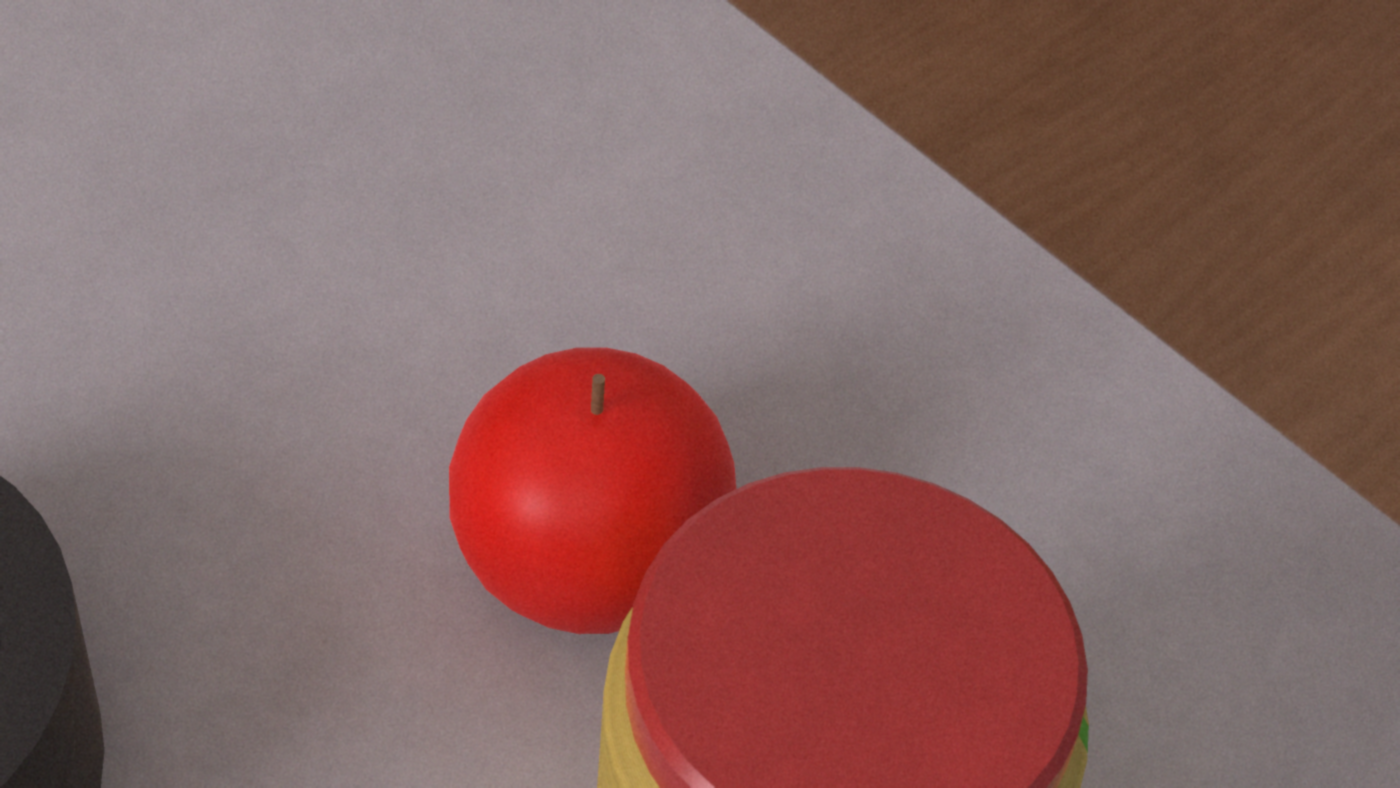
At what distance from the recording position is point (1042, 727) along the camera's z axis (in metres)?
0.45

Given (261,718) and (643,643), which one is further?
(261,718)

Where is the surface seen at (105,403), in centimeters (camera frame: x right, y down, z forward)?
(-13.3, 0.2, 59.3)

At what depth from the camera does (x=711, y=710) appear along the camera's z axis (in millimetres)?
443

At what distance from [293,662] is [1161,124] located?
4.333 feet

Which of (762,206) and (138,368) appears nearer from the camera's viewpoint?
(138,368)

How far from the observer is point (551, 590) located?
0.53 m

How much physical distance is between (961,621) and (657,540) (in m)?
0.09

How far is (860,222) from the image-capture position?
0.64 meters

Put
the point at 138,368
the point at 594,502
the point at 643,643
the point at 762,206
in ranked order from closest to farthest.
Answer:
the point at 643,643 < the point at 594,502 < the point at 138,368 < the point at 762,206

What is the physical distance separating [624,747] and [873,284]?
200 millimetres

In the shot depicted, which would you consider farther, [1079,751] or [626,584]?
[626,584]

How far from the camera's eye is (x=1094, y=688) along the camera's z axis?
564mm

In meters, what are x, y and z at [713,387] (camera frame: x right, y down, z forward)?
(0.003, -0.001, 0.607)

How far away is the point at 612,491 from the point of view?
1.720 feet

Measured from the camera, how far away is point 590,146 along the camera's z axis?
65.1cm

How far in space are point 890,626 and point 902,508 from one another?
0.03m

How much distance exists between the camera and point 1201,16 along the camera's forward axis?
6.100 ft

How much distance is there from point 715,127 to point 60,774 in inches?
9.55

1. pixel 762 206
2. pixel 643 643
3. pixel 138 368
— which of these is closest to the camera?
pixel 643 643

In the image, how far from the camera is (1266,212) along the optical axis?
174.8 centimetres

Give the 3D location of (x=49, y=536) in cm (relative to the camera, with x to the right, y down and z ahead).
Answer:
(-12.6, 2.8, 51.3)

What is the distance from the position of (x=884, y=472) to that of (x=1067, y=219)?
128.0cm
